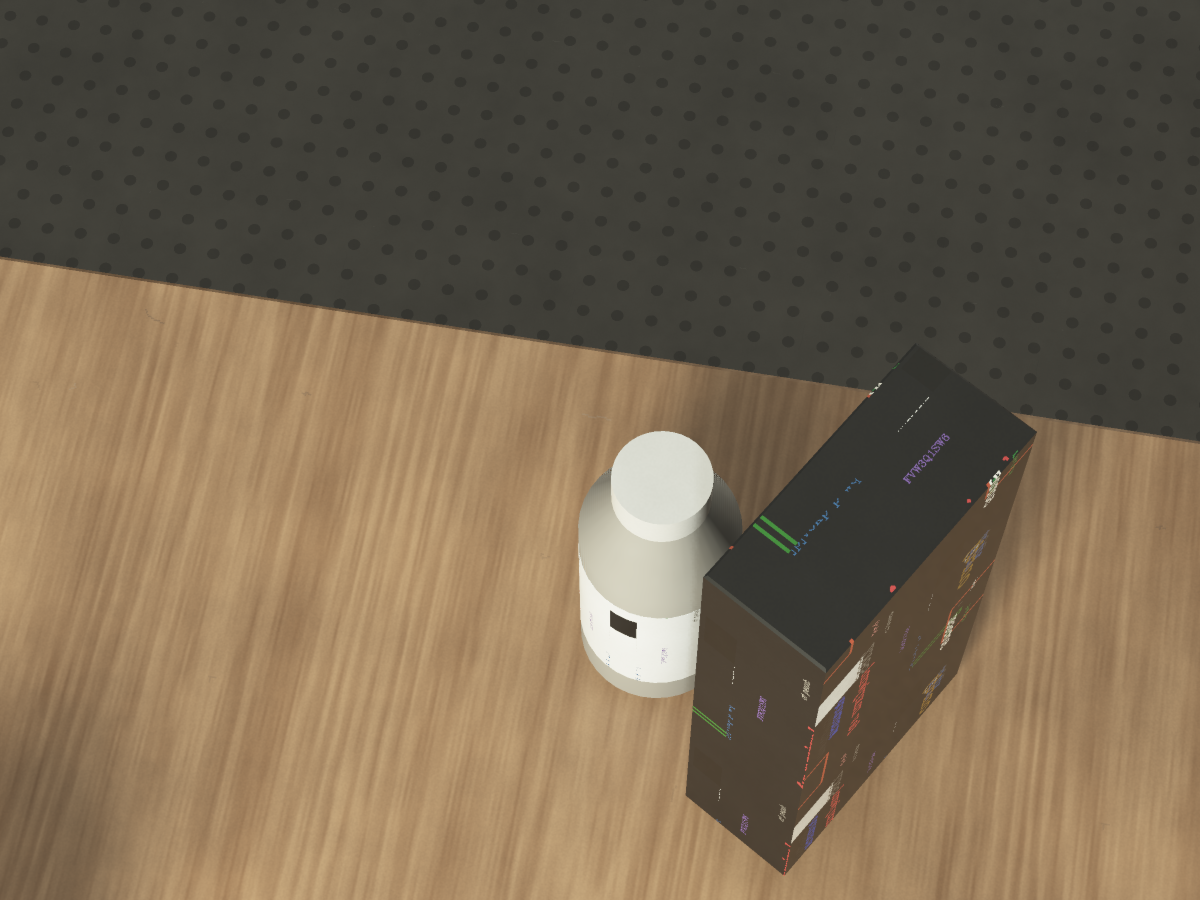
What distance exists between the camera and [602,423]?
95.3 centimetres

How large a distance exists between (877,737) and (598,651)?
0.319 feet

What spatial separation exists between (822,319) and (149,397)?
1025 millimetres

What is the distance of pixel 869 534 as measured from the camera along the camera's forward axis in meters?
0.729

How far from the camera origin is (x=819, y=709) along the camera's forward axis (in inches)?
29.17

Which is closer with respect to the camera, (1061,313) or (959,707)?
(959,707)

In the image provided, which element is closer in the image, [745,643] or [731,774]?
[745,643]

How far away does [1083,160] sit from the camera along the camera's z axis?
1.985 m

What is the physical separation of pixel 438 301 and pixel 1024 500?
3.406ft

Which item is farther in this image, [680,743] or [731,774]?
[680,743]

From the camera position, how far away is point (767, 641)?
72.8 cm

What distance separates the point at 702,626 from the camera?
0.756 meters

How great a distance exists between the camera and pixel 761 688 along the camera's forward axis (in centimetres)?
76.0

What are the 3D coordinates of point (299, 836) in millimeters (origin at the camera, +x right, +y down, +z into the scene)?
(-97, 124, 893)

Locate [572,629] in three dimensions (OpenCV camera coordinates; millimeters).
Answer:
(-9, 60, 922)

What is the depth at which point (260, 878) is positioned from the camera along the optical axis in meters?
0.887

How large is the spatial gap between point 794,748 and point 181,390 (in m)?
0.288
